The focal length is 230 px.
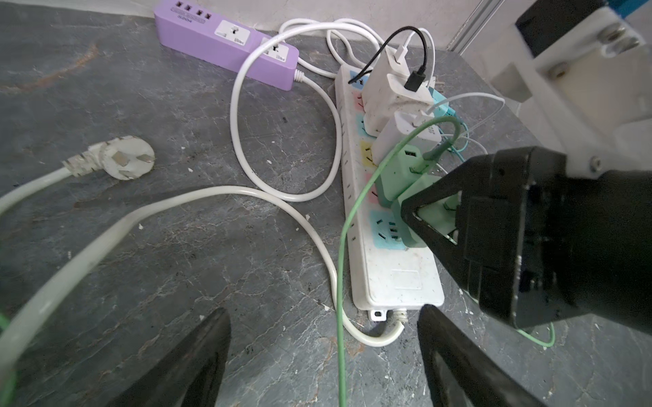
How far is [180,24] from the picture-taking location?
0.812 feet

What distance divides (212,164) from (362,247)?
0.517ft

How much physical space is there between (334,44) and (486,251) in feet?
1.381

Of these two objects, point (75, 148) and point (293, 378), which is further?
point (75, 148)

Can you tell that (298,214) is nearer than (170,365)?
No

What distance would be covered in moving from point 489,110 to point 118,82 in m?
0.650

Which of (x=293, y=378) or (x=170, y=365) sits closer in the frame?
(x=170, y=365)

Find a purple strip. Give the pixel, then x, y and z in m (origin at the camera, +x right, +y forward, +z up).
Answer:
(226,41), at (-0.114, 0.261, 0.162)

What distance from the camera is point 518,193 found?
3.35 inches

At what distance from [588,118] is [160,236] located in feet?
0.848

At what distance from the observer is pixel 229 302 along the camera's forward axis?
0.555 ft

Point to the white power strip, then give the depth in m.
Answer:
(391, 277), 0.191 m

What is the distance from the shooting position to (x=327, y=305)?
192 mm

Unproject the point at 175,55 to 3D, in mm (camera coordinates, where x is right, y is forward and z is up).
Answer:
(-176, 265, 150)

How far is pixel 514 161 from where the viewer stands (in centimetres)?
8.8

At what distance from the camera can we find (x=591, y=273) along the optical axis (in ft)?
0.270

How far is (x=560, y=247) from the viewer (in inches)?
3.54

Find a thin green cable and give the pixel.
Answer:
(340, 317)

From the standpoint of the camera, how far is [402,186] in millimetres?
200

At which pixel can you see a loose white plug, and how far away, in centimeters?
(123, 162), 17.3 centimeters

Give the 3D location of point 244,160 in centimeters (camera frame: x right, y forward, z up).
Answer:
(-7.9, 22.2, 3.0)
